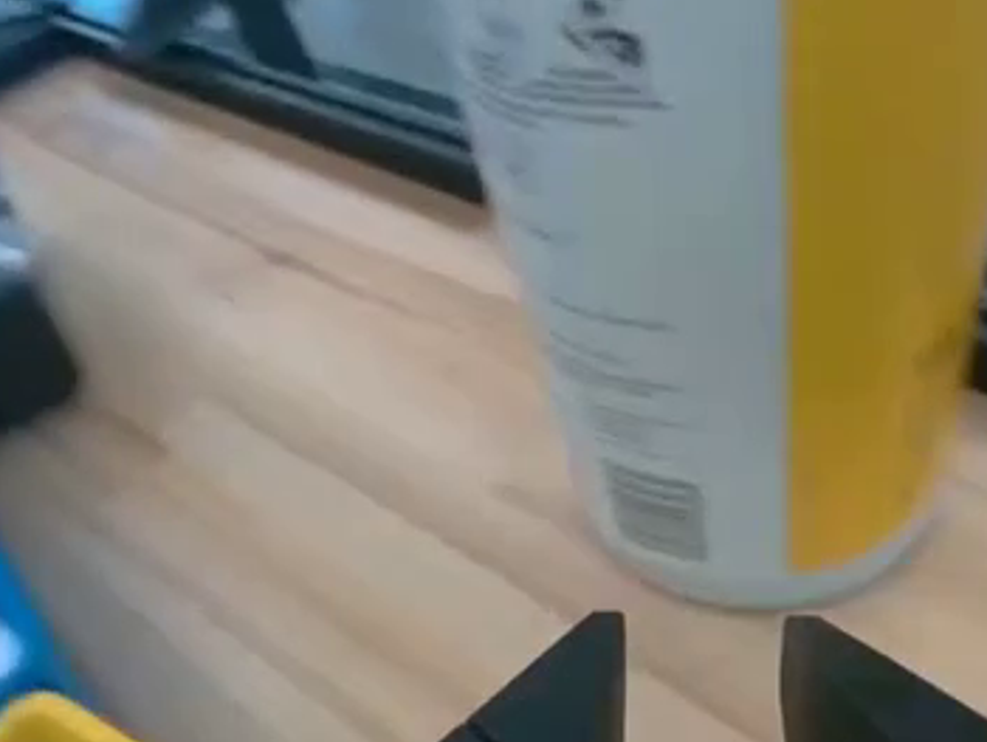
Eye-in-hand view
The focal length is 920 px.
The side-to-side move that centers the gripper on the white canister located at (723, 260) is 5 millimetres to the right.
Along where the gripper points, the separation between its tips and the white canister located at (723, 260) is 62 millimetres.
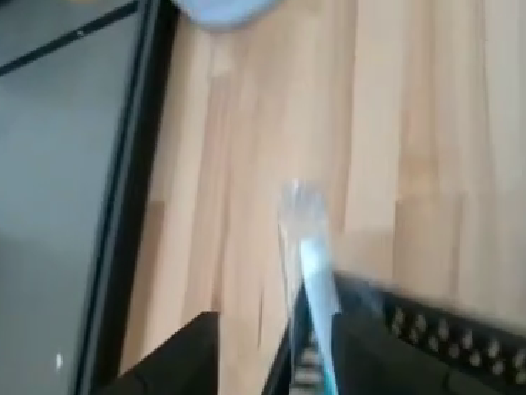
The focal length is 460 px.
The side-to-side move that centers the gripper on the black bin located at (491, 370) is 57 millimetres to the right.
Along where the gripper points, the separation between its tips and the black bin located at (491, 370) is 7 millimetres.
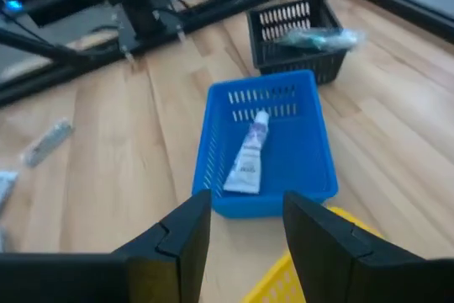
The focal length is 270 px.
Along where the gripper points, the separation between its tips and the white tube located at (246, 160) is 166 millimetres.
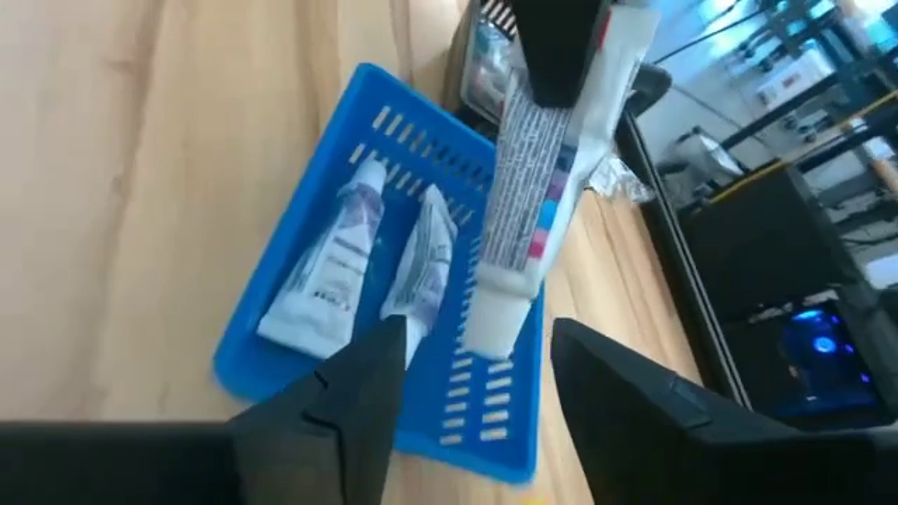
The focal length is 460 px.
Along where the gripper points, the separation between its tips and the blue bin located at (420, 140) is 138 millimetres.
